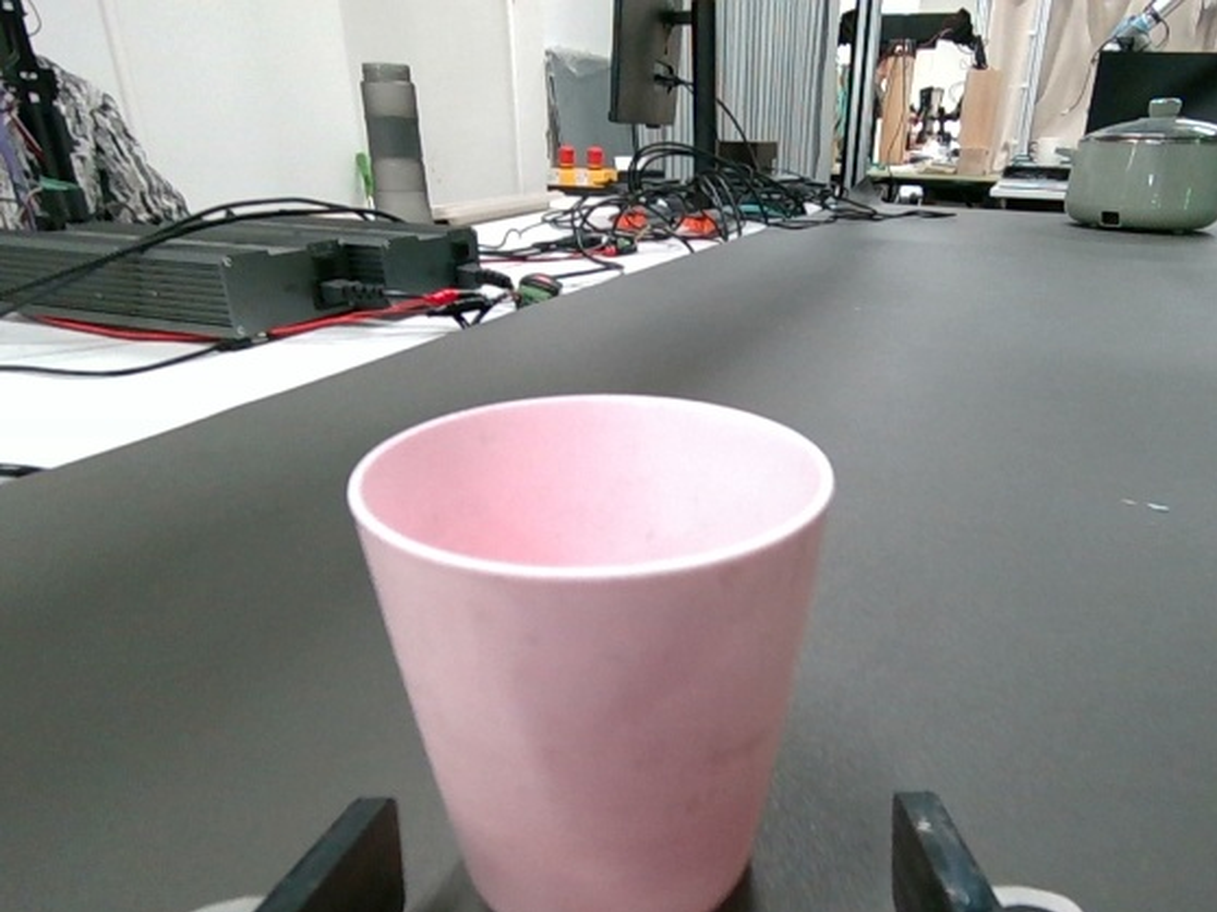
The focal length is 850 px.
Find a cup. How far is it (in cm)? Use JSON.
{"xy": [596, 657], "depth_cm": 11.2}
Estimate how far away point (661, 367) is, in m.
0.523
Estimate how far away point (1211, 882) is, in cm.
16.6
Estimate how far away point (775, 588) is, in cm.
11.9
